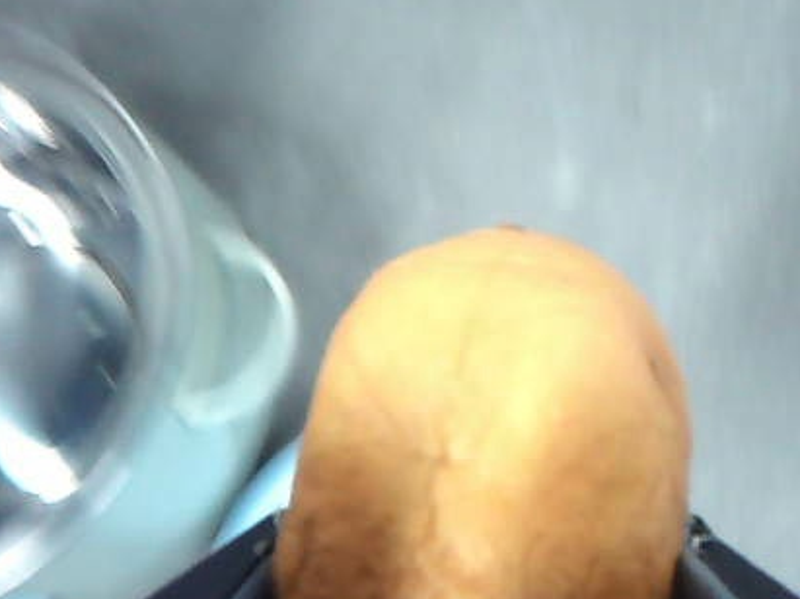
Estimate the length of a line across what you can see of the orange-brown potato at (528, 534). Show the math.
Real size ≈ 5.0 cm
Endpoints: (280, 523), (683, 541)
Apparent size = √((683 − 280)² + (541 − 523)²) = 403 px
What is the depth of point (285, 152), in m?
0.465
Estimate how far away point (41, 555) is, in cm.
30.2
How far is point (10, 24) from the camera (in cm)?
49.4
